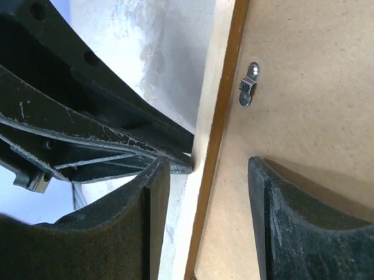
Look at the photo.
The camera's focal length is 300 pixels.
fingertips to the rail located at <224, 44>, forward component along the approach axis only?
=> 1.7 inches
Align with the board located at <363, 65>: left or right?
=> right
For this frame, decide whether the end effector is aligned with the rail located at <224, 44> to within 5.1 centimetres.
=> yes
